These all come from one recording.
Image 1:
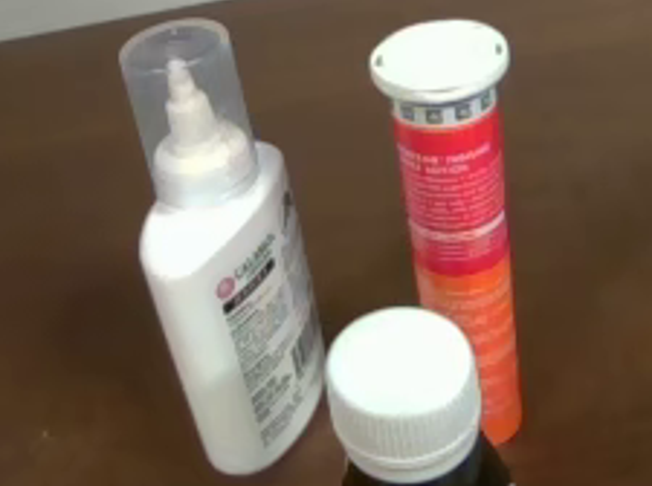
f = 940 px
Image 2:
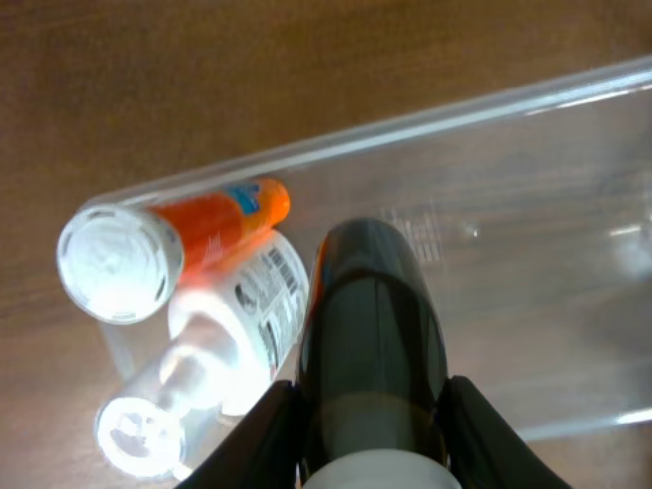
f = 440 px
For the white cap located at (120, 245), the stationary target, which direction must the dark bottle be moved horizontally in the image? left
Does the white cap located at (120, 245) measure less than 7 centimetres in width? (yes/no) yes
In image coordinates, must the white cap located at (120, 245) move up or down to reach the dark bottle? down
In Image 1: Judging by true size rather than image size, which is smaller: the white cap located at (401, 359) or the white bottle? white cap
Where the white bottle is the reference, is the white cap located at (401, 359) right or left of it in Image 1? right
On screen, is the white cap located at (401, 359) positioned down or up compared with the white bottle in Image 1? down
